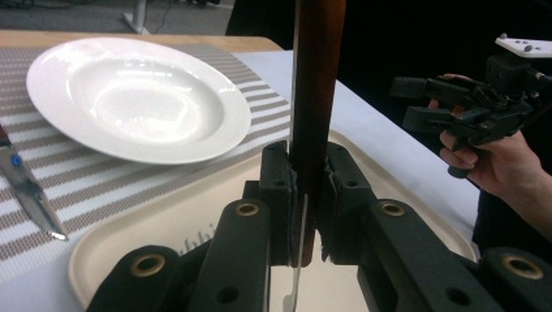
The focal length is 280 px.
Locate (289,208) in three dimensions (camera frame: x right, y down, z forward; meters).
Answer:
(0.004, 0.014, 0.077)

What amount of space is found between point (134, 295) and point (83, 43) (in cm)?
35.4

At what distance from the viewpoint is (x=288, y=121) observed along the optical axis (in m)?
0.438

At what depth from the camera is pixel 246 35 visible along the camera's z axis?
1.523 metres

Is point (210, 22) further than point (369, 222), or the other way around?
point (210, 22)

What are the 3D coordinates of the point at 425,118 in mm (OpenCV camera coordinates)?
(148, -37, 281)

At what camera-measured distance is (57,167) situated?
9.17 inches

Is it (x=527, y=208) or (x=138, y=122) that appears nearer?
(x=138, y=122)

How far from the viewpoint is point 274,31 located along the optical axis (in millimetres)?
1394

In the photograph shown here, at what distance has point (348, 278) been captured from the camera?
0.888ft

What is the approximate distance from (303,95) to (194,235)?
196mm

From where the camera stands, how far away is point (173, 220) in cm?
24.0

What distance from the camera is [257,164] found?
1.080 feet

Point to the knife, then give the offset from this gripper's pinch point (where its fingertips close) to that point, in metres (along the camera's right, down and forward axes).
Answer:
(29, 195), offset (-0.192, 0.022, 0.094)

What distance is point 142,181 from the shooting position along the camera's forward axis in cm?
25.7

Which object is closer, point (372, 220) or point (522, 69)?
point (372, 220)

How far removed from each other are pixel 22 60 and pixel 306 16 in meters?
0.373

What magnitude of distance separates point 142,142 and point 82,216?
90 mm
